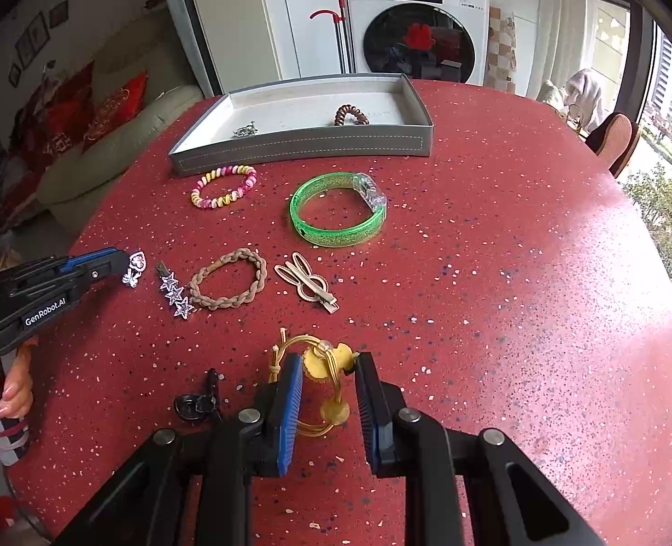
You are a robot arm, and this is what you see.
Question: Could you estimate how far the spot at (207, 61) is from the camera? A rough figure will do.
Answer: 815 millimeters

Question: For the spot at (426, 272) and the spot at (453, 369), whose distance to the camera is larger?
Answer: the spot at (426, 272)

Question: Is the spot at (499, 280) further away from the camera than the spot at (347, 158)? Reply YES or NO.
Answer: NO

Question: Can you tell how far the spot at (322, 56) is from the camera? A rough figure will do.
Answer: 1048 millimeters

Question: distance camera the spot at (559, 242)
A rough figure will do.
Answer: 191 millimeters

